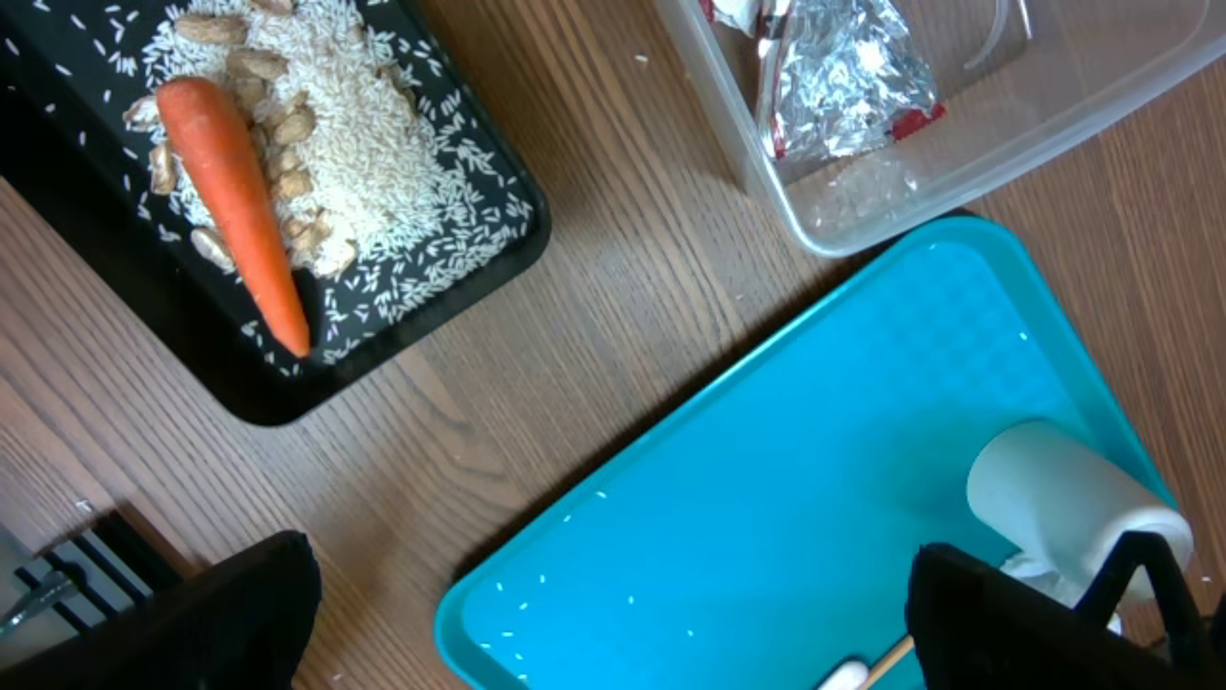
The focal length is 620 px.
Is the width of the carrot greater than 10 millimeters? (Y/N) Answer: Y
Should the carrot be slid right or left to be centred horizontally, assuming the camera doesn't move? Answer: right
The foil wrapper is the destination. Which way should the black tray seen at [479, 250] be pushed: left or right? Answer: right
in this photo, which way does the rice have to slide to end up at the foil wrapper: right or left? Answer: right
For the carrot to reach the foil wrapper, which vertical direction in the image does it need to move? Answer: up
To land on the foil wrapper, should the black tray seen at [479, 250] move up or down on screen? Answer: up
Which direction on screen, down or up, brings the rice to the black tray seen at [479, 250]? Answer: down
